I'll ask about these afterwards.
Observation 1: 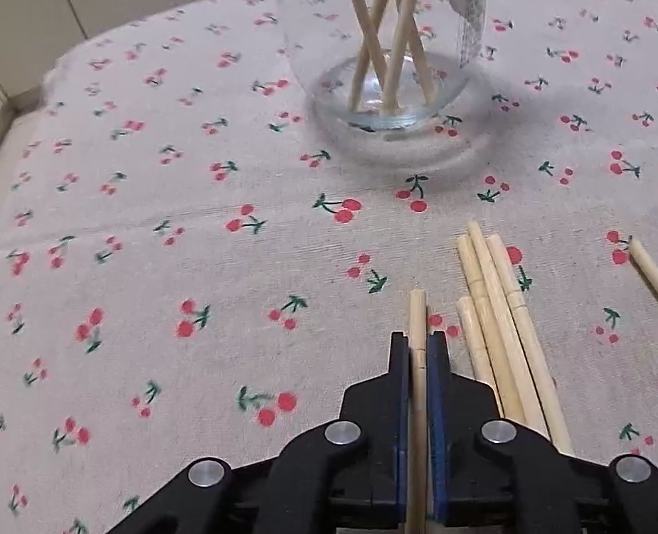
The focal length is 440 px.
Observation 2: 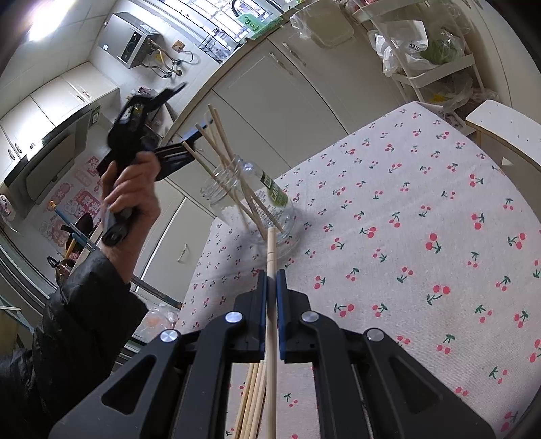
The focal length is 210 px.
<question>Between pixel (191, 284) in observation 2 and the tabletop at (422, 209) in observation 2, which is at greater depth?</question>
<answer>pixel (191, 284) in observation 2</answer>
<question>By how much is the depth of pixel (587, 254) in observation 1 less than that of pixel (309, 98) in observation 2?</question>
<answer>674 millimeters</answer>
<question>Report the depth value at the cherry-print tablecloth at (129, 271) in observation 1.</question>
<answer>167 millimeters</answer>
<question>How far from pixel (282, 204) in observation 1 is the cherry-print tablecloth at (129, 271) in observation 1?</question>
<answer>69 millimeters</answer>
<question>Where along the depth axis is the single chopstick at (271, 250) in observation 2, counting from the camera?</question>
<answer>141 millimeters</answer>
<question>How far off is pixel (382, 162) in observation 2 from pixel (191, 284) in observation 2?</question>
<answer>394 millimeters</answer>
